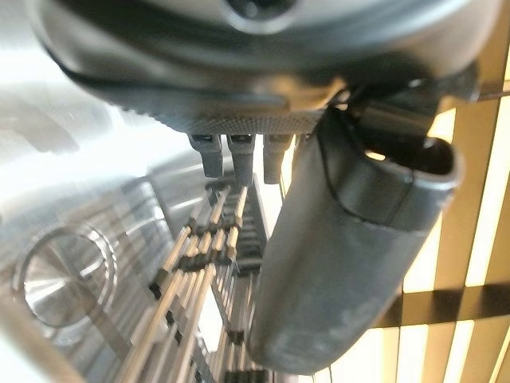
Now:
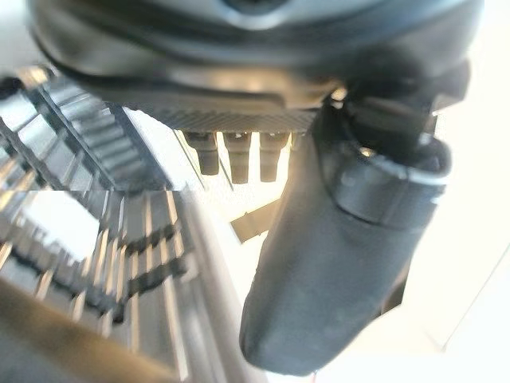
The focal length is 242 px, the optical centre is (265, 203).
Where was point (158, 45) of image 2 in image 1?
on the gripper
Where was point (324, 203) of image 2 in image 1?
on the gripper
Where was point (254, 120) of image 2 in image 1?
on the gripper
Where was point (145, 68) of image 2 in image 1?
on the gripper
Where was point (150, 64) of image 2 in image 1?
on the gripper
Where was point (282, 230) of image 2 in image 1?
on the gripper
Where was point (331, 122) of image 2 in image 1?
on the gripper
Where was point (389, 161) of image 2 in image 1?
on the gripper
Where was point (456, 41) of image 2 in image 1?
on the gripper
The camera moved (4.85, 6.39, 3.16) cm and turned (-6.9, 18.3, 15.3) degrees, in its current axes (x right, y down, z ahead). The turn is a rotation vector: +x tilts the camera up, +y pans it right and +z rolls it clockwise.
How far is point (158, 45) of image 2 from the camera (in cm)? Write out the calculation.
Match in image 1: it moves with the camera, so can't triangulate
Estimated depth ≈ 4.4 cm
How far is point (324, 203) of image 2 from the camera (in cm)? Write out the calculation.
Match in image 1: it moves with the camera, so can't triangulate
Estimated depth ≈ 5.1 cm
